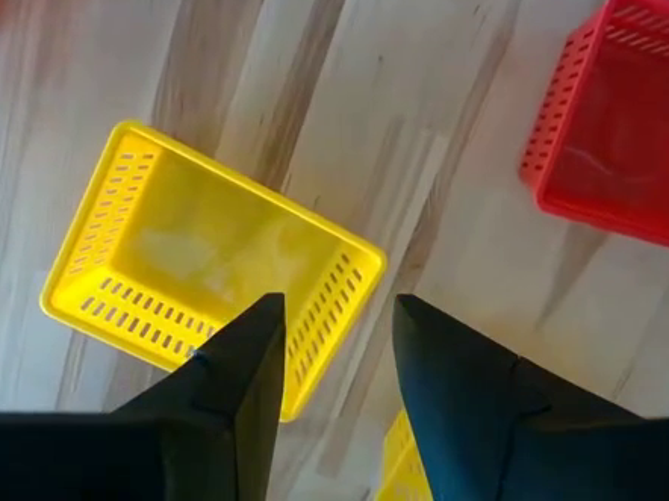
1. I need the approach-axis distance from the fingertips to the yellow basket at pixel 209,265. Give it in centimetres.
19.1 cm
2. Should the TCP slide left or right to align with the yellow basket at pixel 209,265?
left
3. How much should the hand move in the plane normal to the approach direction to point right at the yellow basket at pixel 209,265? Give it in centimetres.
7.1 cm to the left, then 7.1 cm down
